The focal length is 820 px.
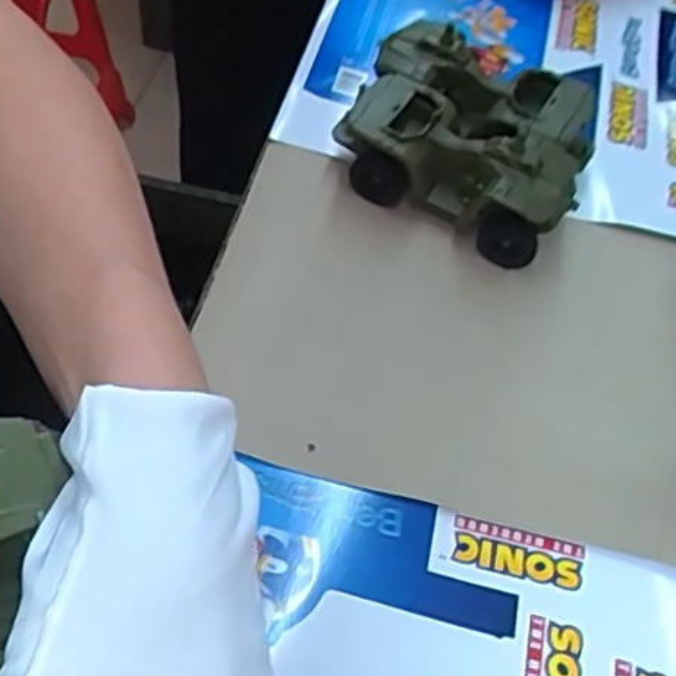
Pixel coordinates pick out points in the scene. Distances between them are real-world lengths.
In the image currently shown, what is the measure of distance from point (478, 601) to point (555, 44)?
1.778 feet

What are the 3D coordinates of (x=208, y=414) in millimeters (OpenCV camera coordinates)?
(-33, 19, 208)

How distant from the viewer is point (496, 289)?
63.9cm

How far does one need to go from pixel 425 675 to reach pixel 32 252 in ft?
1.13

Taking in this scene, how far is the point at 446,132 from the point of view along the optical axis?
62.2cm

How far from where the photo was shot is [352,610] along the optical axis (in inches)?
19.10

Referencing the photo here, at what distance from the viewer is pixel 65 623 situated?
181 mm

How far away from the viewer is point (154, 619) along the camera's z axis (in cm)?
18.6

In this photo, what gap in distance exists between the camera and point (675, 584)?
51.0cm

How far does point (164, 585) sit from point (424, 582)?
1.099 feet

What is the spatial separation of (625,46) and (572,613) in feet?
1.89

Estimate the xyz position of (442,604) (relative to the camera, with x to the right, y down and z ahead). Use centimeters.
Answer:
(6.0, 15.6, 49.2)

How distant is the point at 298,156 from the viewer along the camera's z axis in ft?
2.23

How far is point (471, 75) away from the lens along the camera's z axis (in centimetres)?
66.3

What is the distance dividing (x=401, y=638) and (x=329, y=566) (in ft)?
0.19

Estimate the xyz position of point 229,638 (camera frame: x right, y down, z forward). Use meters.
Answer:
(-0.026, 0.073, 0.200)

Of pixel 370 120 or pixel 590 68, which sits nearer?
pixel 370 120

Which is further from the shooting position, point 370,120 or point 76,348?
point 370,120

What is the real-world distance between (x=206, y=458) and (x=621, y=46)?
2.492ft

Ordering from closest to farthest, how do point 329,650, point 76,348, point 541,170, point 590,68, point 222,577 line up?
1. point 222,577
2. point 76,348
3. point 329,650
4. point 541,170
5. point 590,68

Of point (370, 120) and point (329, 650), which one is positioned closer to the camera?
point (329, 650)

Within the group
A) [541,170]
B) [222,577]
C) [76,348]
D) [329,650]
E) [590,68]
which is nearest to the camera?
[222,577]

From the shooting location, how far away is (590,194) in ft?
2.25
